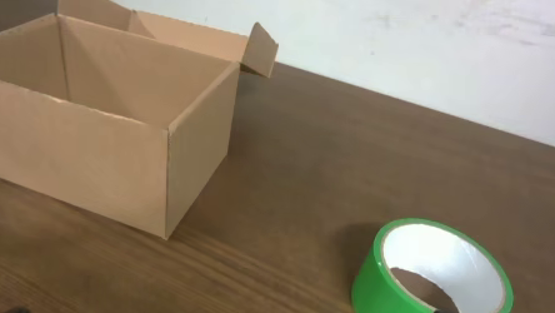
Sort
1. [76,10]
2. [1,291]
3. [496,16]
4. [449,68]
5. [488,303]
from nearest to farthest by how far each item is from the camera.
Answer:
[1,291] < [488,303] < [76,10] < [496,16] < [449,68]

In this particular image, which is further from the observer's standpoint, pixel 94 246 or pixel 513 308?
pixel 513 308

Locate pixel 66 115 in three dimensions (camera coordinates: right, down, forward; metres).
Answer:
(-0.144, -0.028, 0.265)

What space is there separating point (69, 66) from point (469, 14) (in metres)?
0.48

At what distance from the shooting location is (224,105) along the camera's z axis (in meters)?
0.35

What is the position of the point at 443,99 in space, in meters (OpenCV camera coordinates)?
(0.231, -0.079, 0.602)

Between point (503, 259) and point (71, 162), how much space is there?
0.37m

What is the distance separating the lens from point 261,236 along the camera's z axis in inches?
13.09

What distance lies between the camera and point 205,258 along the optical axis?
0.30 meters

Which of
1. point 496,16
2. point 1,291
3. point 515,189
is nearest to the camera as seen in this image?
point 1,291

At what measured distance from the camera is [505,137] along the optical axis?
57.0 centimetres

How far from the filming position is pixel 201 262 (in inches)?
11.73

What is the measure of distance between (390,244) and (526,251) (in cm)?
16.2

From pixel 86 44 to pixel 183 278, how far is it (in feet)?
0.84

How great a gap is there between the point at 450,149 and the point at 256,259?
316mm

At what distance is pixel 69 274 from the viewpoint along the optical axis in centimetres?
26.5

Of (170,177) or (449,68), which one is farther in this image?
(449,68)

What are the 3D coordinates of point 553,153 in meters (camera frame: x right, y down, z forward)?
(0.351, -0.003, 0.557)

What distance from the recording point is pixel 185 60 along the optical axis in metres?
0.38

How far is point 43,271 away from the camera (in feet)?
0.86

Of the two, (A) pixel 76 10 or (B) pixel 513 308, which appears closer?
(B) pixel 513 308

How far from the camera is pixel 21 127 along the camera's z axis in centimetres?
28.2

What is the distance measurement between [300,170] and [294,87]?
200 mm
